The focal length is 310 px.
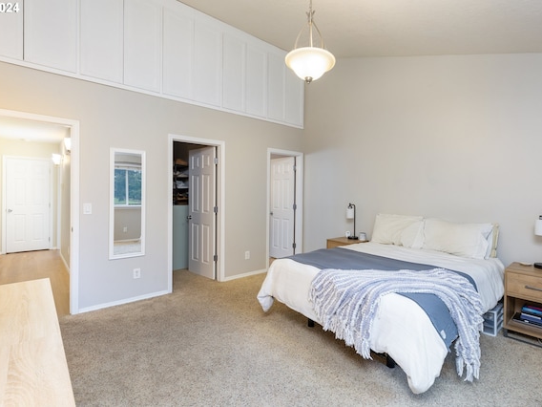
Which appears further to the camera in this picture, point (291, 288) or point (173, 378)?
point (291, 288)

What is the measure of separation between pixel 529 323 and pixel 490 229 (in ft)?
3.07

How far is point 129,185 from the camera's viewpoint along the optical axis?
3.71 m

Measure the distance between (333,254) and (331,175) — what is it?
206 cm

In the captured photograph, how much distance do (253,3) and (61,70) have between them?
2.15 metres

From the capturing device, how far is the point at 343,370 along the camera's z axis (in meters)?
2.32

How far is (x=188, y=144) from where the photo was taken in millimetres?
5722

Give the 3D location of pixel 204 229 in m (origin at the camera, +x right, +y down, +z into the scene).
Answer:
(-1.01, 0.40, 4.83)

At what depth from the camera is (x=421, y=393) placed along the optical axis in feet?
6.43

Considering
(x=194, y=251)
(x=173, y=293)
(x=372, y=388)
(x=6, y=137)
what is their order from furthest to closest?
(x=6, y=137) > (x=194, y=251) > (x=173, y=293) > (x=372, y=388)

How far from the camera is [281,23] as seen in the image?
399 cm

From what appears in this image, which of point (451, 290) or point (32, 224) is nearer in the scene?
point (451, 290)

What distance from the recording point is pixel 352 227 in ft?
15.6

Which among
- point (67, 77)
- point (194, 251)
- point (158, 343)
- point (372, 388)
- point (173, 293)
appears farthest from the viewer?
point (194, 251)

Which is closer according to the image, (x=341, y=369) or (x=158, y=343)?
(x=341, y=369)

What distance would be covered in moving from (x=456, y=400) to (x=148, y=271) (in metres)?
3.34

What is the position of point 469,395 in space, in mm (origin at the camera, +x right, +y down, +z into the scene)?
(1305, 1259, 2023)

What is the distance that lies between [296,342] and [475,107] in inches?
126

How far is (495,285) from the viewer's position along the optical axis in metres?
2.87

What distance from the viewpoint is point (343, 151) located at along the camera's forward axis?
4.86 meters

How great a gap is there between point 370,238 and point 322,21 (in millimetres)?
2891

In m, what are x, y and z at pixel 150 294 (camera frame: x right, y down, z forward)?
(-1.48, 1.12, 3.90)

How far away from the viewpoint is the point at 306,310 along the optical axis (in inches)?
107
